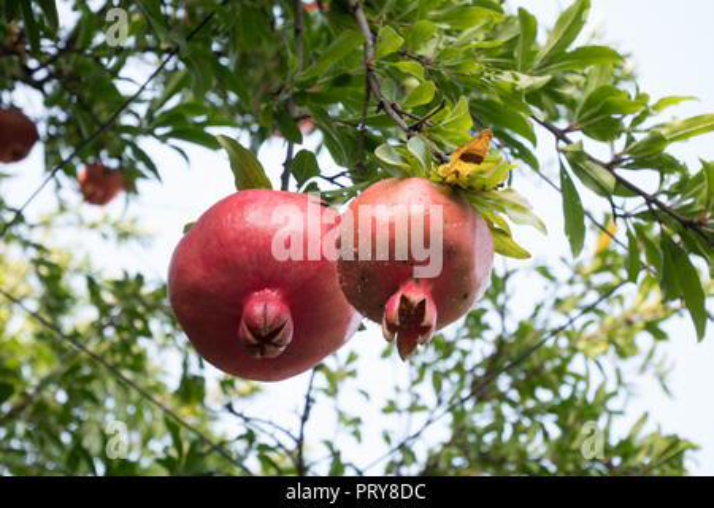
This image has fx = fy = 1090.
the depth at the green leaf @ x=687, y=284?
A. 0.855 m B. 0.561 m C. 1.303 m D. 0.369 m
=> B
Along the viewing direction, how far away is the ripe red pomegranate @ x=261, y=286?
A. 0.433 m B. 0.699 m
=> A
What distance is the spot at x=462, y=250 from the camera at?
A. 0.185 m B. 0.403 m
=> B
